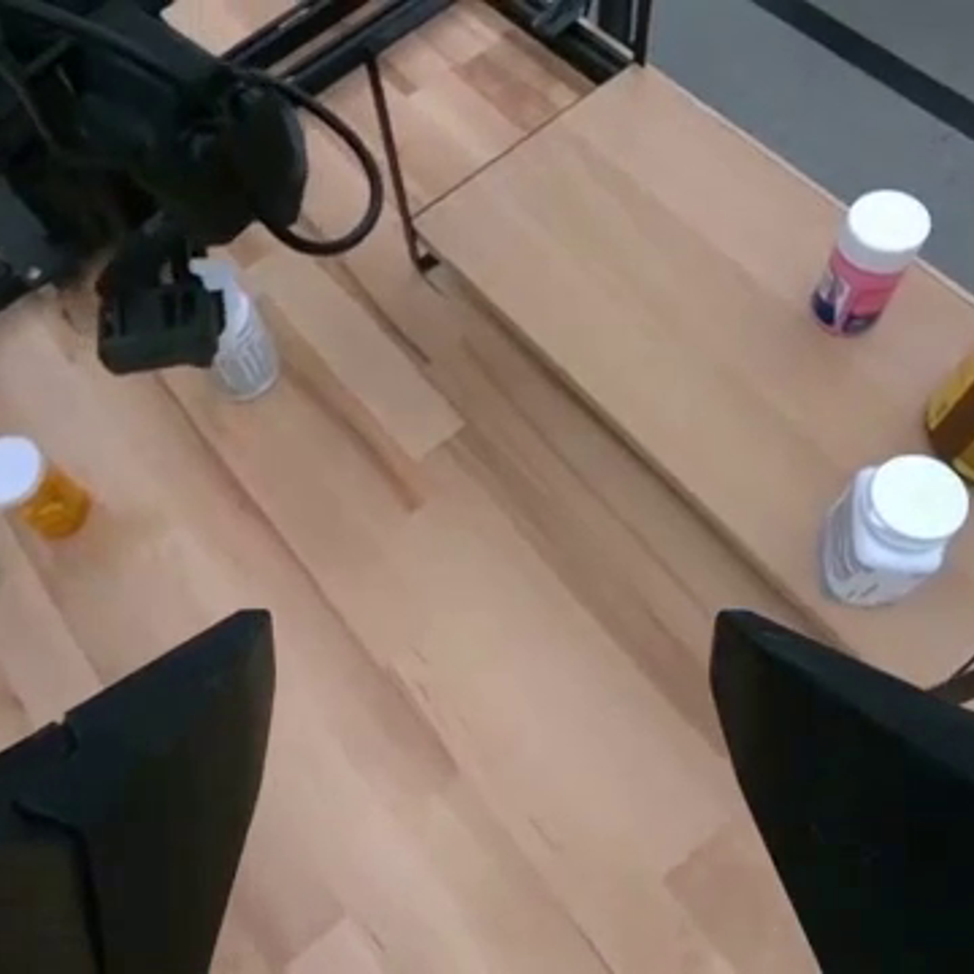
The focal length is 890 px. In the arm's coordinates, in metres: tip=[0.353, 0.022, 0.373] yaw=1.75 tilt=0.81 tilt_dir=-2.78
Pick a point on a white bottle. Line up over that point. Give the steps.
White bottle: pixel (899, 515)
Where the gripper would land: (577, 834)
Offset right in the image ≈ 0.144 m
Offset up in the image ≈ 0.116 m
Image right, in the arm's axes = (cos(yaw), sin(yaw)) = (cos(1.75), sin(1.75)) = (-0.178, 0.984)
Image up, in the arm's axes = (-sin(yaw), cos(yaw)) = (-0.984, -0.178)
Move = offset right × image right + offset up × image up = 0.144 × (-0.178, 0.984) + 0.116 × (-0.984, -0.178) = (-0.140, 0.121) m
Goal = tip + move = (0.353, 0.022) + (-0.140, 0.121) = (0.213, 0.143) m
Length of the move = √((-0.140)² + 0.121²) = 0.185 m
Lined up to begin with (within 0.02 m)? 0.185 ≥ 0.02, so no
